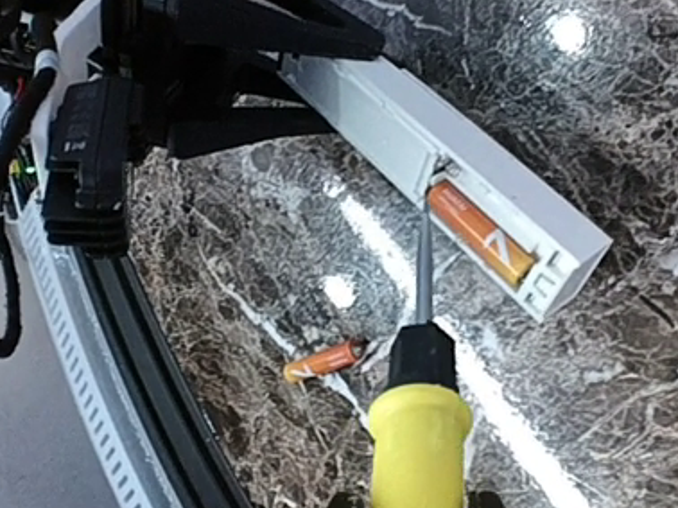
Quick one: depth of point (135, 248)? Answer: I'd say 39 centimetres.
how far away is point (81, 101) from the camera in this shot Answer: Depth: 17 centimetres.
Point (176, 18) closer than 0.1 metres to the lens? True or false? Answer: False.
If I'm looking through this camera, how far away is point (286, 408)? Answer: The depth is 30 centimetres.
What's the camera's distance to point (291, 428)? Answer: Roughly 30 centimetres.
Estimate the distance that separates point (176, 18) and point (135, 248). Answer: ~23 centimetres
